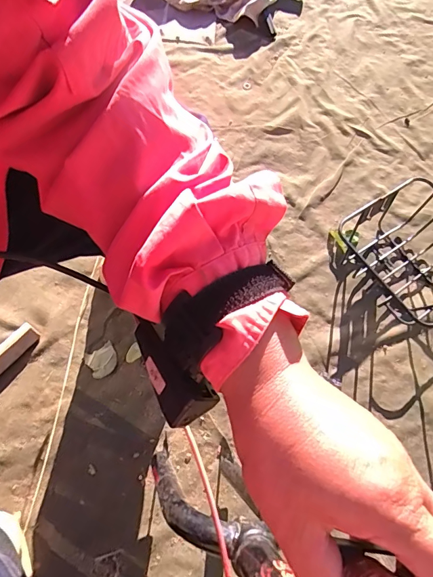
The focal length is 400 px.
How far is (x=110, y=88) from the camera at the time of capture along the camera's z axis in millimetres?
214

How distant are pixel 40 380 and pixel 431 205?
846 millimetres

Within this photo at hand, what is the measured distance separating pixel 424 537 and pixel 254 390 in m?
0.100

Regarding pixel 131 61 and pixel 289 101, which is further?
pixel 289 101

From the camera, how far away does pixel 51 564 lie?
610 millimetres

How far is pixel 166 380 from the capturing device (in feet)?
0.859

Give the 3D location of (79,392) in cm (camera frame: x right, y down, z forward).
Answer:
(-22.8, 17.1, 70.0)

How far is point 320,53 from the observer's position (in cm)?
103.9

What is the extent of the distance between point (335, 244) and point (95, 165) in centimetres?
68.5

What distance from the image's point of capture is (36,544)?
0.620 m

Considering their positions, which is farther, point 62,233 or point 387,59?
point 387,59

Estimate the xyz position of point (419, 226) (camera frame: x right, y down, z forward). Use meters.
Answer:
(0.447, -0.137, 0.844)

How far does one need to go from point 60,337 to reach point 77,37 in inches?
24.24

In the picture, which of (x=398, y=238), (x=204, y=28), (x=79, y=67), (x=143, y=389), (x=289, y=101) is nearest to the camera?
(x=79, y=67)

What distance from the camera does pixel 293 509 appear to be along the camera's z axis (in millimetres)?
204

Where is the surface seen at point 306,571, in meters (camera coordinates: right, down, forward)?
(0.046, 0.141, 0.213)

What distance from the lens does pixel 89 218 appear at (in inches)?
9.55

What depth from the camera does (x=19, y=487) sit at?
0.647 m

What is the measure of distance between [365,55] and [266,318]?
112.4cm

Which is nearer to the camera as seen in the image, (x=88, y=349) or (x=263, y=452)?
(x=263, y=452)

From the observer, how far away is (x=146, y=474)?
0.662 meters

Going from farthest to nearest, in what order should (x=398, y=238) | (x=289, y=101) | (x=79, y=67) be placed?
(x=289, y=101) → (x=398, y=238) → (x=79, y=67)

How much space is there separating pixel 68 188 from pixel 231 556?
328 mm
